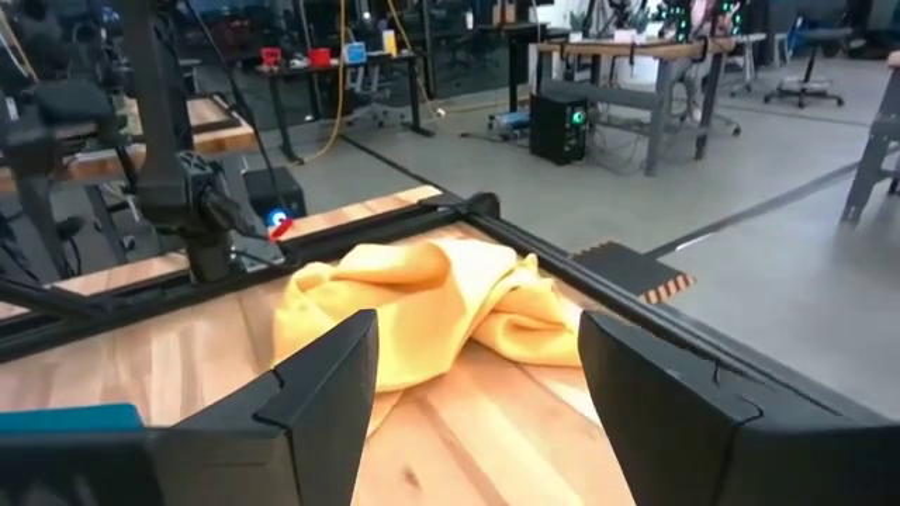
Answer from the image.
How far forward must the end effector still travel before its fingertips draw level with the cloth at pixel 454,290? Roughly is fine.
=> 305mm
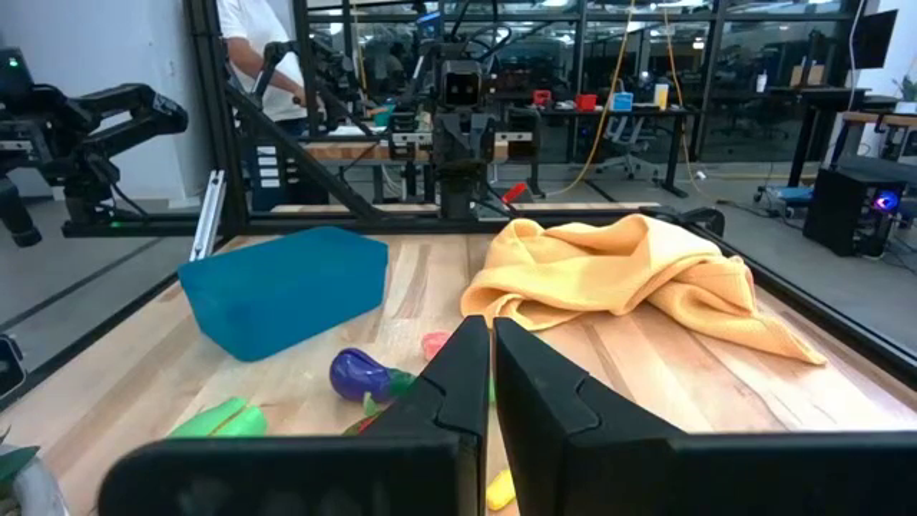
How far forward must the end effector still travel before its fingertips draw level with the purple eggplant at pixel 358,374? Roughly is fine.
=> 209mm
